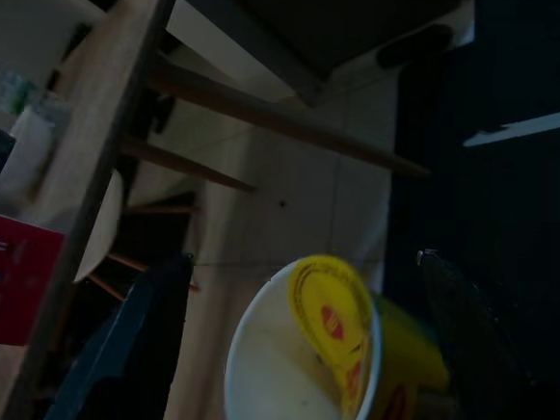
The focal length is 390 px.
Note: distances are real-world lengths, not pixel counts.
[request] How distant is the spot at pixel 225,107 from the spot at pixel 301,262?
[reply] About 27.1 centimeters.
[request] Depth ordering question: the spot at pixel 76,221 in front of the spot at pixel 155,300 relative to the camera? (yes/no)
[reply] No.
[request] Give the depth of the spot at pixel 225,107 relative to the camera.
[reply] About 60.3 centimeters.
